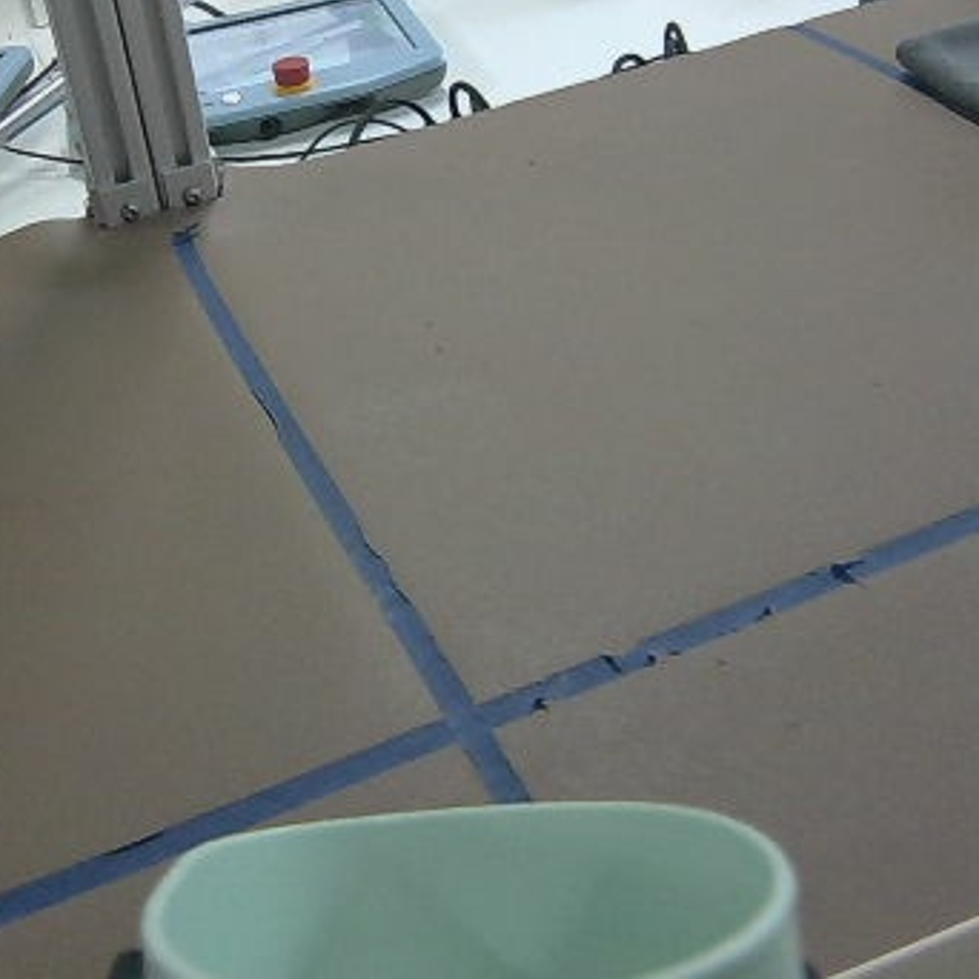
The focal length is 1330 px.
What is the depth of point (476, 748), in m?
0.374
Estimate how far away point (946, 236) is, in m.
0.578
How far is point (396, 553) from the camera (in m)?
0.448
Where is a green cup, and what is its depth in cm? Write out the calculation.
Position in the image: (536, 891)
Edges: (156, 890), (794, 890)
Size in the image = 794 - 156 = 638 px
True size ≈ 8.1 cm
Distance = focal length × true size / size in the image = 1330 × 8.1 / 638 = 16.9 cm
